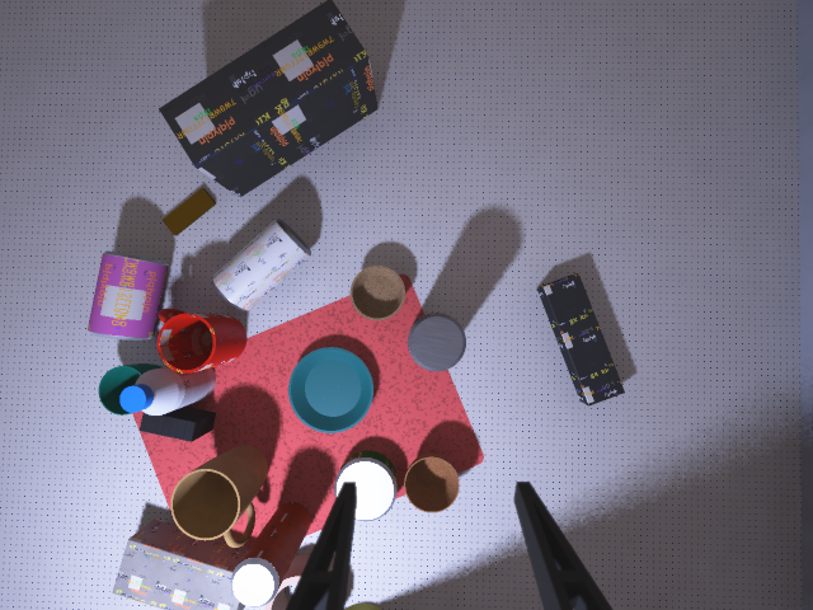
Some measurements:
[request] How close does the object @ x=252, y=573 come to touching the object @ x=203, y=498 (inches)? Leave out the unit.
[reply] 0.5
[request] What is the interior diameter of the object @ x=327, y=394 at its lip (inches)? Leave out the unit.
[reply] 4.4
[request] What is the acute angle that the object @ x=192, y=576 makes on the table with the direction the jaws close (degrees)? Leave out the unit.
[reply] 16
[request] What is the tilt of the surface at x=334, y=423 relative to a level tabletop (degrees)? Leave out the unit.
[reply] 40
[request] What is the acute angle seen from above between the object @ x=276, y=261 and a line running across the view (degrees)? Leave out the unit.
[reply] 42
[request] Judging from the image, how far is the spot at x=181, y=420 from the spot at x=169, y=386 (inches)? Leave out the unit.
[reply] 2.6
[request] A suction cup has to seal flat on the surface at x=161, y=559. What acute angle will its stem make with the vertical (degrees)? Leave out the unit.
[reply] 0
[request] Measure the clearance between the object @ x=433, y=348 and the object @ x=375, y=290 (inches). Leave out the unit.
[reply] 1.0
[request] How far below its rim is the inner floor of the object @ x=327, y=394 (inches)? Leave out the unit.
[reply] 0.5
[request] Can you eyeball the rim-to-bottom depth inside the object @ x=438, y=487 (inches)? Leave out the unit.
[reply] 1.8
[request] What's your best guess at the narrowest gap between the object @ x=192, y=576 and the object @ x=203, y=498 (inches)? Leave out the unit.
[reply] 1.8
